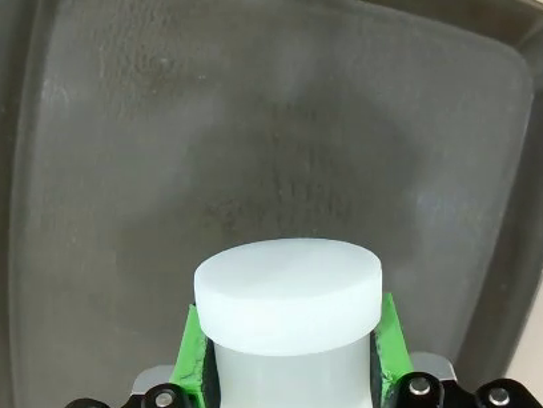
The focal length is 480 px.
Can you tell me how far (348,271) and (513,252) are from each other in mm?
135

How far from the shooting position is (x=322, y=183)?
0.729 ft

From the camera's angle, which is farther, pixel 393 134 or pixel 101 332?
pixel 101 332

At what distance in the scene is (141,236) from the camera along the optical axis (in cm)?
23.1

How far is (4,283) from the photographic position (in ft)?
0.764

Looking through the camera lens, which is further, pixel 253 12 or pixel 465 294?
pixel 465 294

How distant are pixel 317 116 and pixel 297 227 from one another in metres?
0.053

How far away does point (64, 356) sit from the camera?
248 mm

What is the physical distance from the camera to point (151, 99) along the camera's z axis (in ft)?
0.710

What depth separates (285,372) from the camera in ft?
0.382

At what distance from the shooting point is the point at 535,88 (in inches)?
8.11

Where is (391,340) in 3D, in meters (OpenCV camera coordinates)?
(0.033, 0.037, 0.125)

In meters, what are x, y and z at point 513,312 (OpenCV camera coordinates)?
(0.122, 0.054, 0.218)

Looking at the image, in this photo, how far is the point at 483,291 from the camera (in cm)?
23.0

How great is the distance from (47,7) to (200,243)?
14.0 cm

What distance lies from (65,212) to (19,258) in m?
0.040

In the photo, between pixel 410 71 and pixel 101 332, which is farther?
pixel 101 332

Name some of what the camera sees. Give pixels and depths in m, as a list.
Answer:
- flask (286, 290): 0.120 m
- tray (261, 115): 0.217 m
